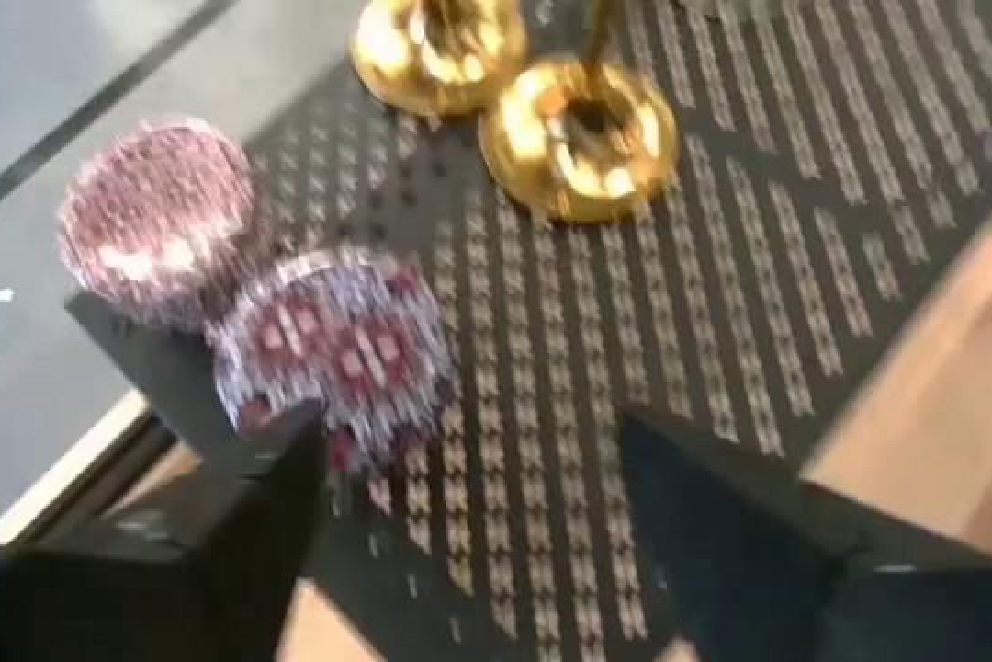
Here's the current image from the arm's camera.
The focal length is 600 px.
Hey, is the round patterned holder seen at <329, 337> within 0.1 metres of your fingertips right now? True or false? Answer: true
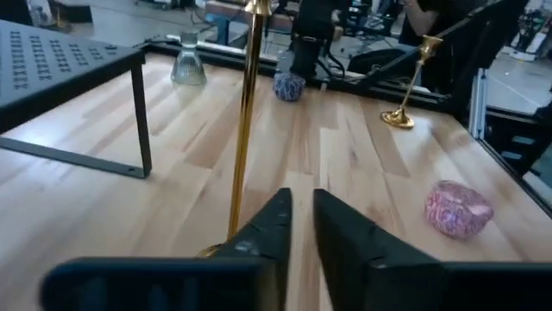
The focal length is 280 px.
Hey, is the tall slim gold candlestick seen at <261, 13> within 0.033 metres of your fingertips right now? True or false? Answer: false
